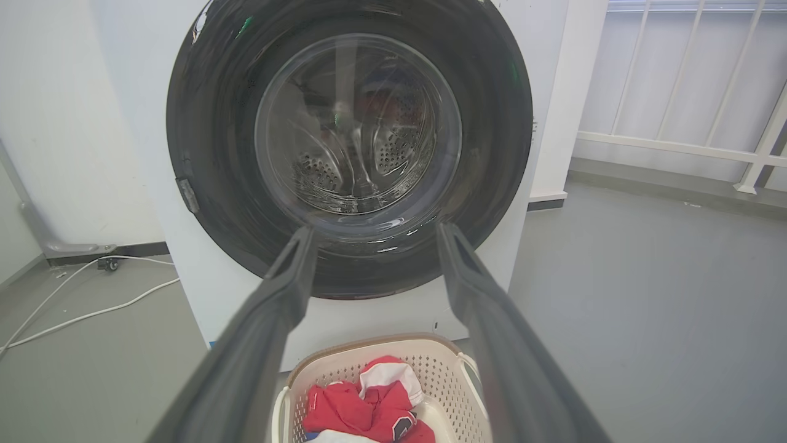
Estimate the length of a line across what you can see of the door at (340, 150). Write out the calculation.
Physical size ~ 48.6 cm
Edge pixels: (169, 150), (529, 150)
Apparent size = 529 - 169 = 360 px
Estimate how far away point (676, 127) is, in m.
1.399
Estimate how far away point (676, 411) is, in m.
0.552
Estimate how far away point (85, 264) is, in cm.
98.2
